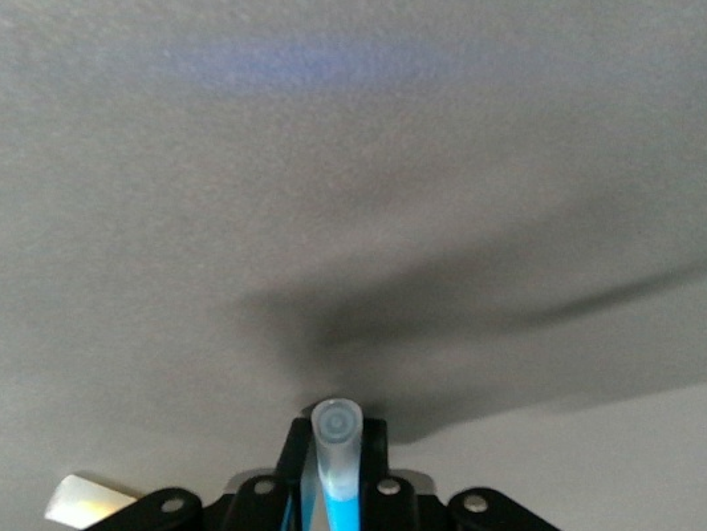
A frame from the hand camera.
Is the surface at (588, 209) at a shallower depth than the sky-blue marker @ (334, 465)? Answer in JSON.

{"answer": true}

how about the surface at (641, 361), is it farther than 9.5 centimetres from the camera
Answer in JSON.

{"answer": true}

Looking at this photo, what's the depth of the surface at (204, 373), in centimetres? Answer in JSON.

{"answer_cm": 13.8}

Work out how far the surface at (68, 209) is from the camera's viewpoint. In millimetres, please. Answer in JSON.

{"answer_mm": 104}

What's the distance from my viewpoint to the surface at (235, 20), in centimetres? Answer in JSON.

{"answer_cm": 8.0}

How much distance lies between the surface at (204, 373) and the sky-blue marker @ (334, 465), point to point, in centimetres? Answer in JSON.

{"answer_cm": 4.5}

